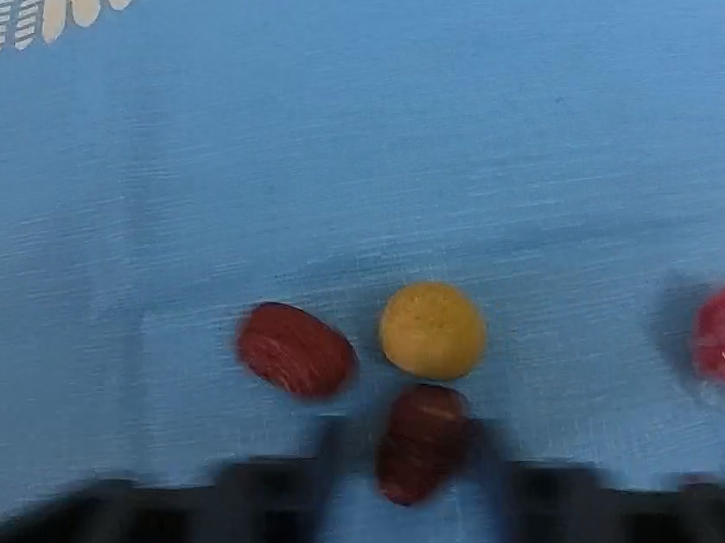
**Wedging a spacer between the yellowish fruit at x=430, y=326 and the red fruit at x=287, y=346, should it be placed just left or right of the red fruit at x=287, y=346 in the image?**
right

**Looking through the camera, which side of the red fruit at x=287, y=346 does the yellowish fruit at x=430, y=326 sit on, right or left?**
right

